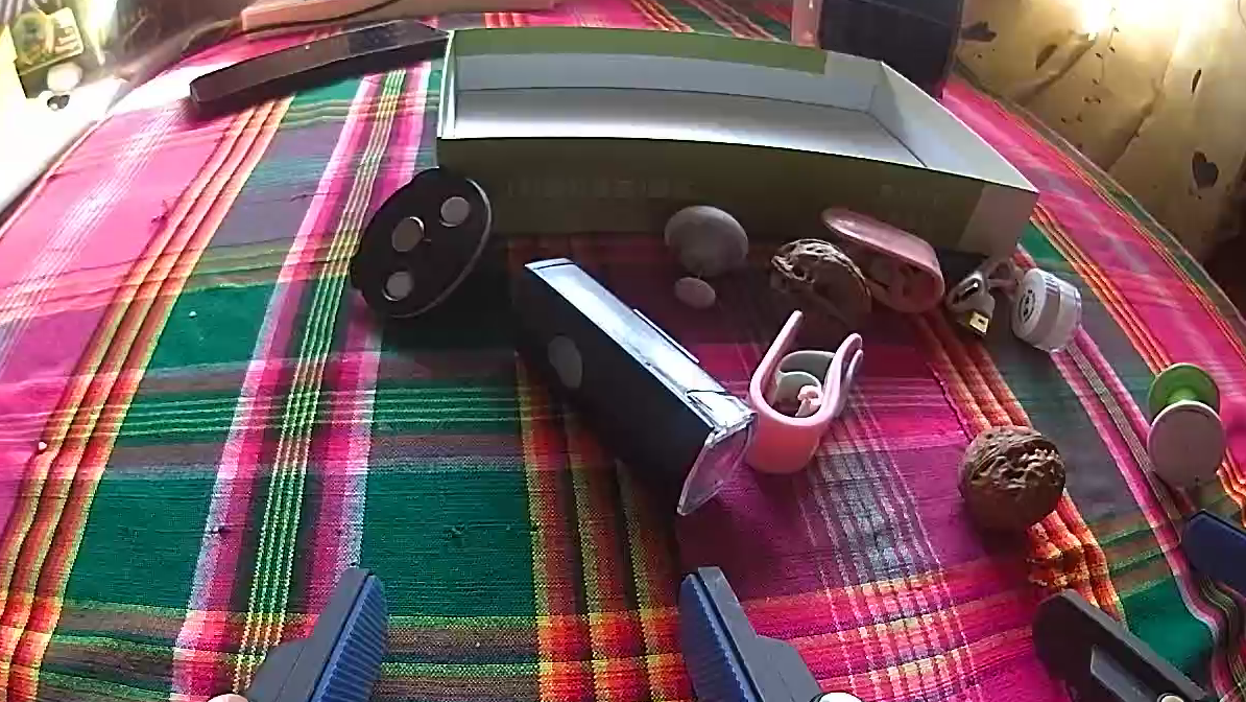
<question>I'm about to grab the black round disc. How wide is it?</question>
<answer>1.8 in.</answer>
<question>Teleop here, how wide is the black flashlight so I can set the jaws?</question>
<answer>1.0 in.</answer>
<question>For the black round disc and the remote, whose distance to the camera is larger?</question>
<answer>The remote.</answer>
<question>What is the true 3D distance from the black round disc @ (424, 244) to the black flashlight @ (625, 380)?</question>
<answer>2.9 in.</answer>
